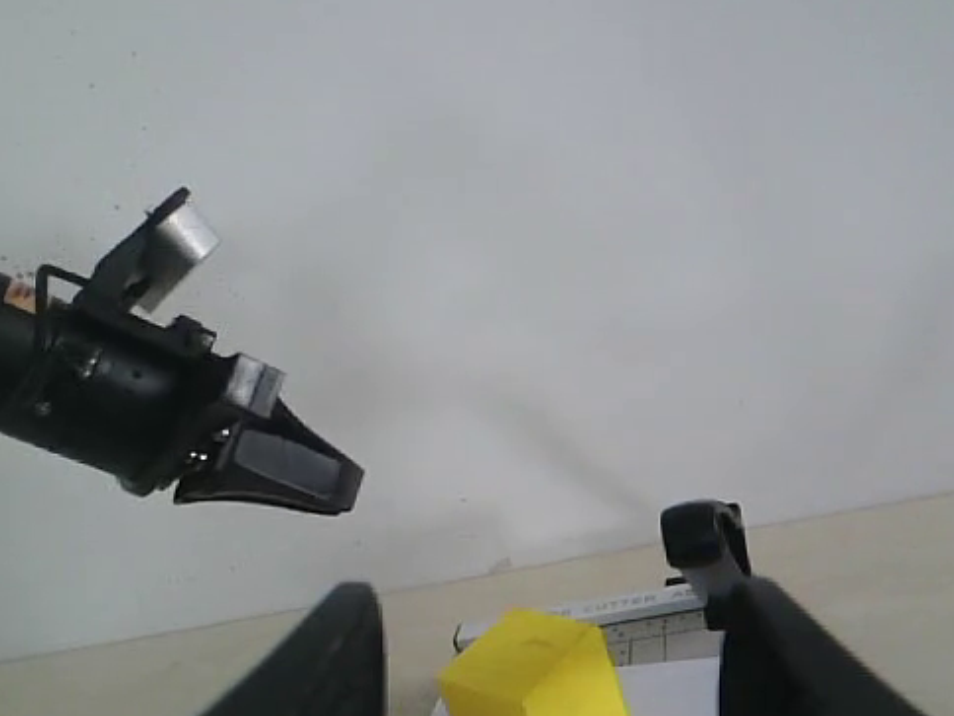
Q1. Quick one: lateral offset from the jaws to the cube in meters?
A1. left by 0.006m

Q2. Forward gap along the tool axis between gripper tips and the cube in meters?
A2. ~0.265m

